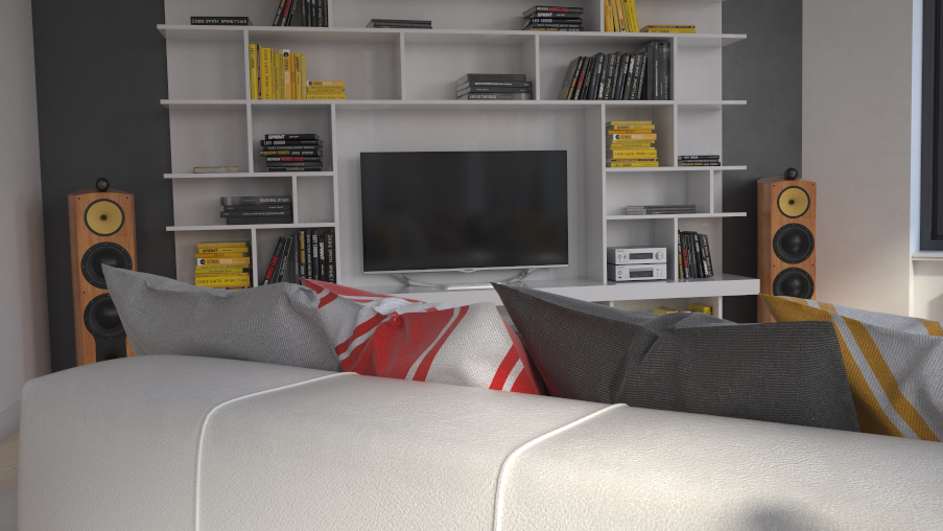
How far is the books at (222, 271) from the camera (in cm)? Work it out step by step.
Edge pixels: (195, 271), (248, 271)
True size ≈ 26.7 cm
Apparent size = 248 - 195 = 53 px
Focal length ≈ 930 px
Distance from the camera = focal length · true size / apparent size = 930 · 26.7 / 53 = 468.5 cm
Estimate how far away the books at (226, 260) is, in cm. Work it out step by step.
Edge pixels: (196, 260), (251, 259)
True size ≈ 27.7 cm
Apparent size = √((251 - 196)² + (260 - 259)²) = 55 px
Distance from the camera = focal length · true size / apparent size = 930 · 27.7 / 55 = 468.4 cm
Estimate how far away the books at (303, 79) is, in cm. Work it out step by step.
Edge pixels: (301, 52), (303, 99)
True size ≈ 23.6 cm
Apparent size = √((303 - 301)² + (99 - 52)²) = 47 px
Distance from the camera = focal length · true size / apparent size = 930 · 23.6 / 47 = 467.0 cm
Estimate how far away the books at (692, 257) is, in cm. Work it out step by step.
Edge pixels: (689, 231), (694, 278)
True size ≈ 25.8 cm
Apparent size = √((694 - 689)² + (278 - 231)²) = 47 px
Distance from the camera = focal length · true size / apparent size = 930 · 25.8 / 47 = 510.5 cm
